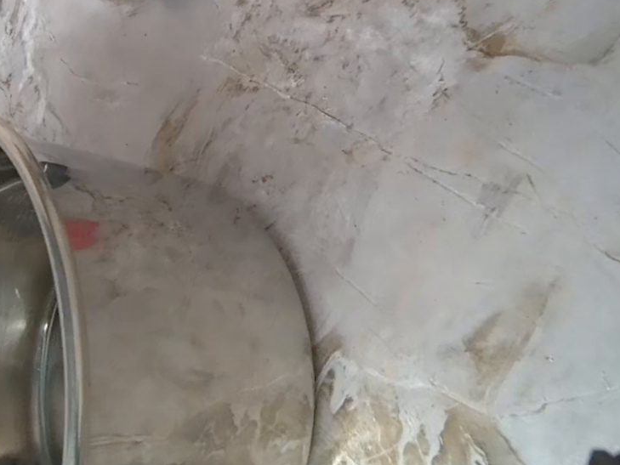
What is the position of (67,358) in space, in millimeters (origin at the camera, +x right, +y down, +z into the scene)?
(-77, 36, 188)

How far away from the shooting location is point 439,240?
30.4 centimetres

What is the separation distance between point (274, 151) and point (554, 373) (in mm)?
196

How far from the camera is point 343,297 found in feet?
1.084

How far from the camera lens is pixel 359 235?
12.89 inches

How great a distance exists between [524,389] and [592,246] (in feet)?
0.233

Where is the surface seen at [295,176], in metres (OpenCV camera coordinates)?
(-0.009, -0.034, 0.352)

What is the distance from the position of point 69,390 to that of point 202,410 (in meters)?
0.066

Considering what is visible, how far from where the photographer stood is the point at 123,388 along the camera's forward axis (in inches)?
7.99

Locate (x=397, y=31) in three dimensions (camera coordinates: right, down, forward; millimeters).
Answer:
(51, -111, 322)

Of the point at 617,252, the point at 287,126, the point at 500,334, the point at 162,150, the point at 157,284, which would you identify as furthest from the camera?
the point at 162,150

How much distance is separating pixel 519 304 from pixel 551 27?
0.131 metres

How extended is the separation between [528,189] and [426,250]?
60mm

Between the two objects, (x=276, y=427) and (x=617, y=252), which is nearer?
(x=617, y=252)

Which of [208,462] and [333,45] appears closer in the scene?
[208,462]

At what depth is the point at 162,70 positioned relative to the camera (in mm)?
418

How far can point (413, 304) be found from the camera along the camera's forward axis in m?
0.309

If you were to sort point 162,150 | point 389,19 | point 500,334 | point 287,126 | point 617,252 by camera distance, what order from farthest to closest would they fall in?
point 162,150
point 287,126
point 389,19
point 500,334
point 617,252

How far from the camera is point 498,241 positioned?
0.946ft

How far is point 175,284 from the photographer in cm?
23.9

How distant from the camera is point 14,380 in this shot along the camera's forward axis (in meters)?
0.398

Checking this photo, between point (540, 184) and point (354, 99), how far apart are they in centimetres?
11.6

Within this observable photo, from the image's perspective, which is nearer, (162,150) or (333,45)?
(333,45)
